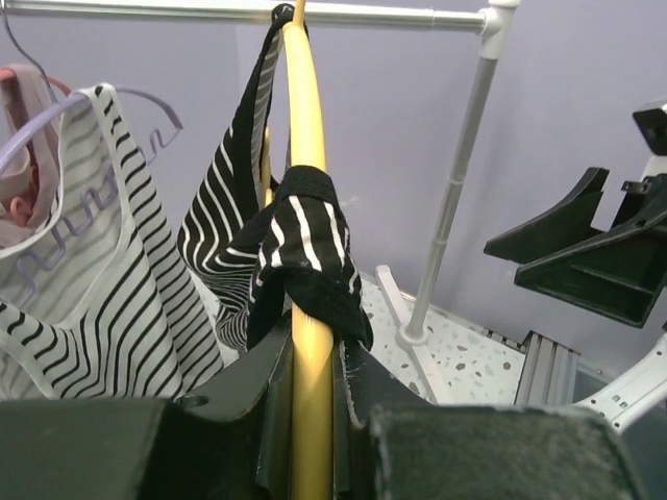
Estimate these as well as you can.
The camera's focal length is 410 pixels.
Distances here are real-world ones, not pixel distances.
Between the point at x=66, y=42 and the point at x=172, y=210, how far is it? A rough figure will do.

14 inches or so.

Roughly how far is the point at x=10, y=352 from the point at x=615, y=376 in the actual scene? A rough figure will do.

They're about 36 inches apart.

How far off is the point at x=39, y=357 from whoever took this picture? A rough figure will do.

Close to 13 inches.

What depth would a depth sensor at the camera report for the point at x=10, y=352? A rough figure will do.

Its depth is about 12 inches.

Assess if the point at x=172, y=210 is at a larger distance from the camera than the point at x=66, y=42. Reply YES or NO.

YES

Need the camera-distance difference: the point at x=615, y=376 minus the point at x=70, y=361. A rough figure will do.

It's 17 inches deeper.

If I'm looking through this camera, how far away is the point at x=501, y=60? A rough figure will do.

About 23 inches.

